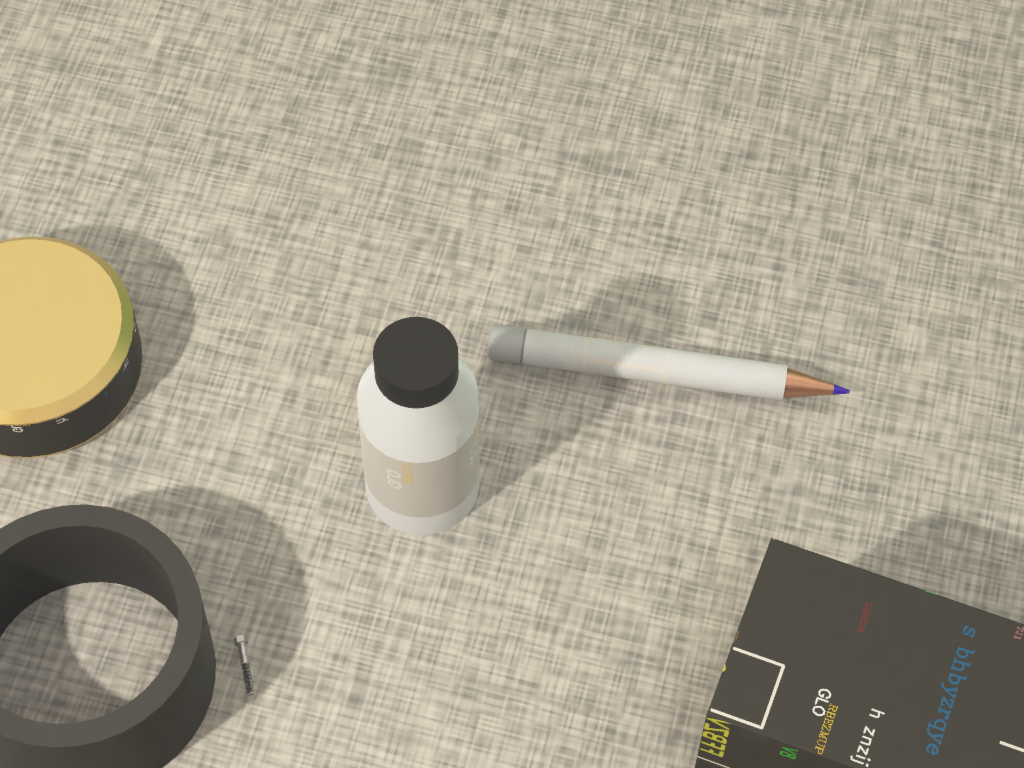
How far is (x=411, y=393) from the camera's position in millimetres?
807

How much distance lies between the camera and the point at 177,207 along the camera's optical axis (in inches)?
37.88

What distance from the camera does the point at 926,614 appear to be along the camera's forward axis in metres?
0.794

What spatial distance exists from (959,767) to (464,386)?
0.217 metres

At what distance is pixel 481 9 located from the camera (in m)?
1.016

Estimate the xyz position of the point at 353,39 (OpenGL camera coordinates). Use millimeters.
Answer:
(-69, 150, -1007)

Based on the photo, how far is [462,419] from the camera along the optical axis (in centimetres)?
83.0

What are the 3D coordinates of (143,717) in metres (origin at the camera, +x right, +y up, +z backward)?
(-0.127, -0.115, -0.799)

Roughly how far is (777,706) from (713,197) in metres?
0.266

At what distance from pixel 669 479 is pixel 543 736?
0.385 ft

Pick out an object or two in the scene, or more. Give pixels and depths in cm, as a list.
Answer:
- bolt (244, 662): 85.7 cm
- bottle (419, 428): 82.3 cm

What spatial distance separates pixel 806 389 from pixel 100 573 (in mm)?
282

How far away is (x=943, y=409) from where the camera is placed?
91.8 cm

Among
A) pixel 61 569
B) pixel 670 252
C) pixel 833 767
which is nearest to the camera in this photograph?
pixel 833 767

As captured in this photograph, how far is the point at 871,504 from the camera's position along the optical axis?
896 mm

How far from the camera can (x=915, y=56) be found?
1.005 metres

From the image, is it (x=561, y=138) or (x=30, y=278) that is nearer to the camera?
(x=30, y=278)
